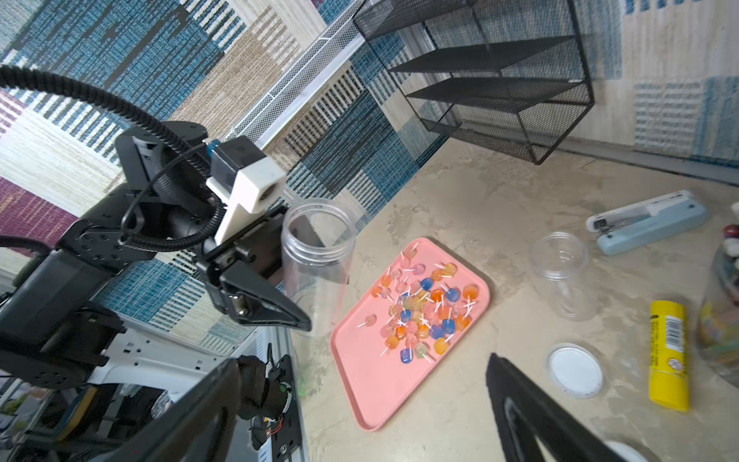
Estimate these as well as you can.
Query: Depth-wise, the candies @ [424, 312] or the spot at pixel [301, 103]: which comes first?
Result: It looks like the candies @ [424, 312] is nearer.
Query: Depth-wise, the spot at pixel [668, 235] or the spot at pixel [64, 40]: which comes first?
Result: It looks like the spot at pixel [668, 235] is nearer.
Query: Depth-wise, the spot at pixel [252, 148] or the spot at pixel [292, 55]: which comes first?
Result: It looks like the spot at pixel [252, 148] is nearer.
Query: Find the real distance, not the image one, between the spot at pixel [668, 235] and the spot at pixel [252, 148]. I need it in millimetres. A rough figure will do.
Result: About 489mm, straight-line.
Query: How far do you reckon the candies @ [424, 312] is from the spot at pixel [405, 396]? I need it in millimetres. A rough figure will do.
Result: Close to 131mm.
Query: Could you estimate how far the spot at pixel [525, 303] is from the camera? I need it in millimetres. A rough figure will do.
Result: That's 388mm.
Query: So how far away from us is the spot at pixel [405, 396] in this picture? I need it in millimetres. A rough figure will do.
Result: Approximately 415mm.
